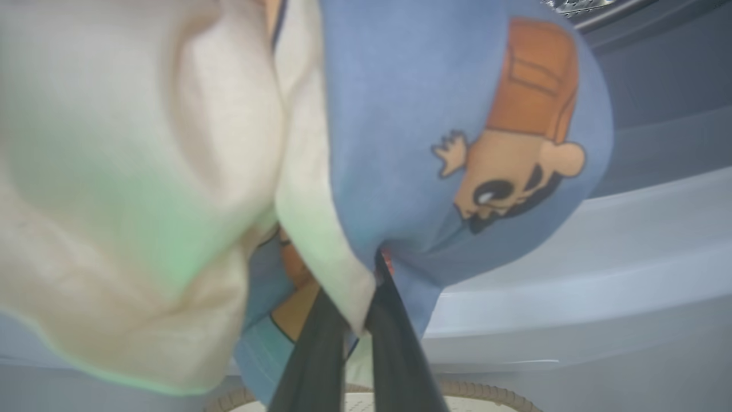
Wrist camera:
Estimate, in the real 3D scene, the distance from the spot at (665,395) to the spot at (542,392). Report lengths in inches.
Answer:
about 8 inches
is the camera less than 20 inches away from the spot at (542,392)
True or false?
Answer:
true
what is distance of the spot at (581,397) to the camera
Report lengths in inches.
Answer:
about 13 inches
Camera-to-spot at (665,395) range (inches)?
Answer:
about 14 inches
